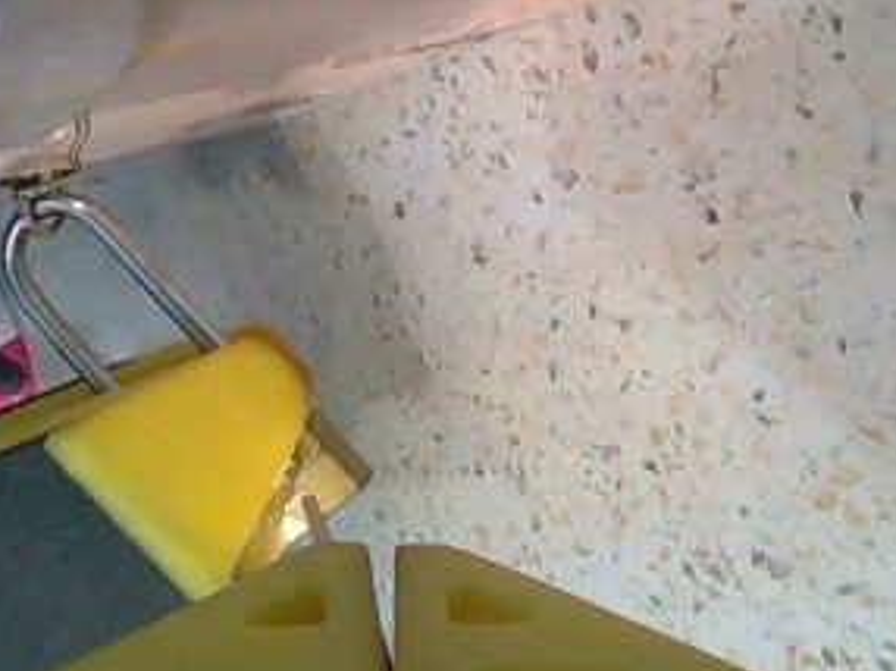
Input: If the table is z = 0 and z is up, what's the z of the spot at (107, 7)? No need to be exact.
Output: Around 3 inches
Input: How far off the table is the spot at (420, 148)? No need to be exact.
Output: Around 0 inches
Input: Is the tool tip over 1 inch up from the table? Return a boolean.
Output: True
